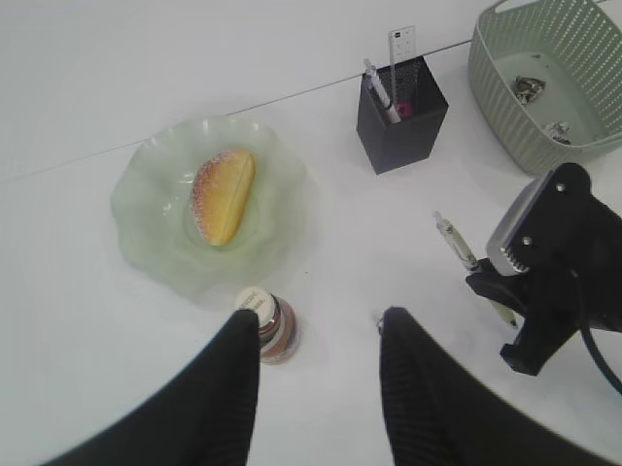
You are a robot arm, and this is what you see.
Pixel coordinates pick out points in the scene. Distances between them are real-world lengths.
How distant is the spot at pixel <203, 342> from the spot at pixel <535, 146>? 0.421 m.
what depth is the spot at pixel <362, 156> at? 0.606 m.
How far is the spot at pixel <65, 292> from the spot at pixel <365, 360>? 0.348 m.
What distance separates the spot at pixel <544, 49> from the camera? 0.649 m.
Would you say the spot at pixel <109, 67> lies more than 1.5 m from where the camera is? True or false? False.
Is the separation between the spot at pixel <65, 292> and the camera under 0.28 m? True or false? False.
